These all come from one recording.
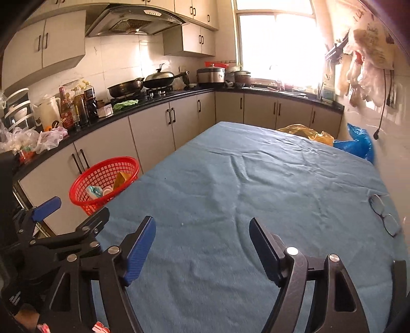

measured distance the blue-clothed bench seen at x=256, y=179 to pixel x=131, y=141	0.889 m
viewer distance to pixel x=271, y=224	0.219 m
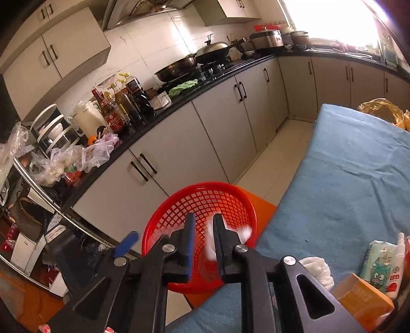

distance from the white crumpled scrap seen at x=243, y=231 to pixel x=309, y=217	0.100 m
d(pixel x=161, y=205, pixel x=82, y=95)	1.059 m
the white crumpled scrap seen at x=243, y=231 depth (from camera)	0.215 m
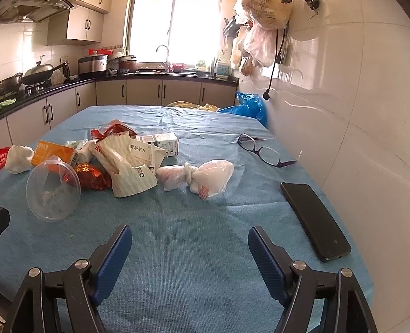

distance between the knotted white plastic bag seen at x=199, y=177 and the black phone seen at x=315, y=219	0.192 m
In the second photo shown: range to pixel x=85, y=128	0.662 m
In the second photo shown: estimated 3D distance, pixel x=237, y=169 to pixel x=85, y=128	1.067 m
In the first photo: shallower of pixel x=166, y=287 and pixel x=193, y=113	pixel x=166, y=287
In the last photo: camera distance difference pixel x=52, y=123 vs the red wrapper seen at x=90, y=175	0.747 m
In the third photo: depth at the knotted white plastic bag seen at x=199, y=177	0.243 m
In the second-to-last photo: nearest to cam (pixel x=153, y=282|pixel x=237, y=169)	pixel x=153, y=282
